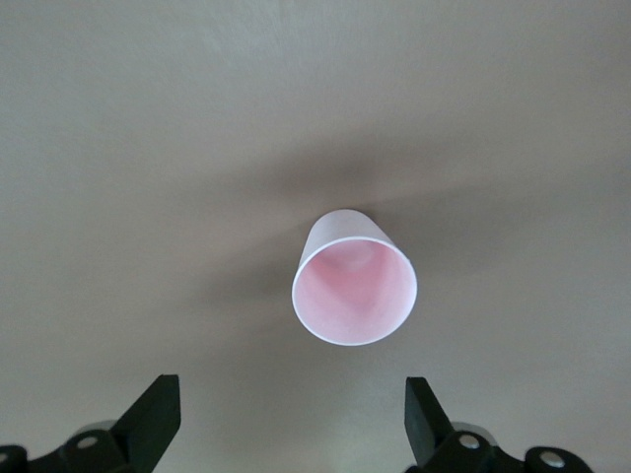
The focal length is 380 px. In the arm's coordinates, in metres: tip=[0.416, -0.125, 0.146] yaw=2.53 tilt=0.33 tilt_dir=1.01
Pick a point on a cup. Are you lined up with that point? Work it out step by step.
Cup: pixel (362, 271)
Spot straight below the gripper: (298, 287)
Gap right in the picture ≈ 0.048 m
Gap up in the picture ≈ -0.021 m (as if seen from straight overhead; perspective puts the point's pixel above the landing spot)
Picture right, in the arm's axes = (cos(yaw), sin(yaw)) = (cos(2.53), sin(2.53)) = (-0.819, 0.574)
Picture up, in the arm's axes = (-sin(yaw), cos(yaw)) = (-0.574, -0.819)
Move = gap right × picture right + gap up × picture up = 0.048 × (-0.819, 0.574) + (-0.021) × (-0.574, -0.819) = (-0.027, 0.045) m
Target = tip + move = (0.416, -0.125) + (-0.027, 0.045) = (0.389, -0.080) m
Distance to move = √((-0.027)² + 0.045²) = 0.052 m
Lined up (within 0.02 m)? 0.052 ≥ 0.02, so no
